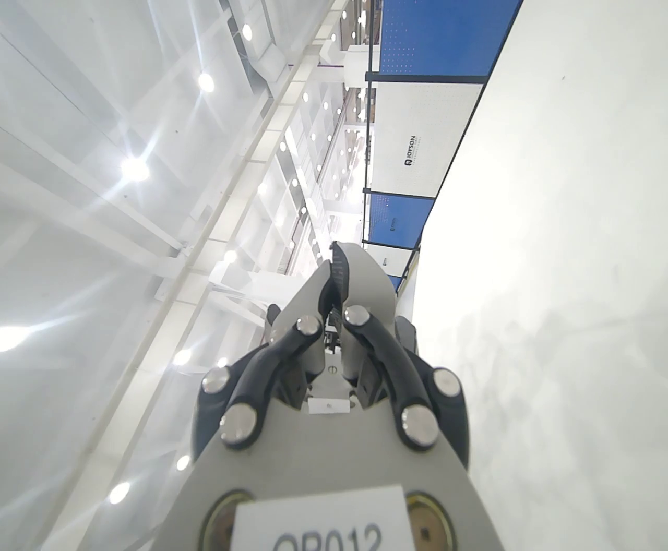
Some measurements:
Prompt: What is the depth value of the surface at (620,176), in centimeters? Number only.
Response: 12.7

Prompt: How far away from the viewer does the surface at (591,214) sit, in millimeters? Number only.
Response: 142

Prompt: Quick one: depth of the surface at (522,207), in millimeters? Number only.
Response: 216

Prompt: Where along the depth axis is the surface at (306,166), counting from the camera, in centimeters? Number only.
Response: 496.1

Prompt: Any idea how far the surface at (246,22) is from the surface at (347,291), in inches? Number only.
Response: 203.6

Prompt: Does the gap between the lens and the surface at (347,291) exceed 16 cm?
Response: No

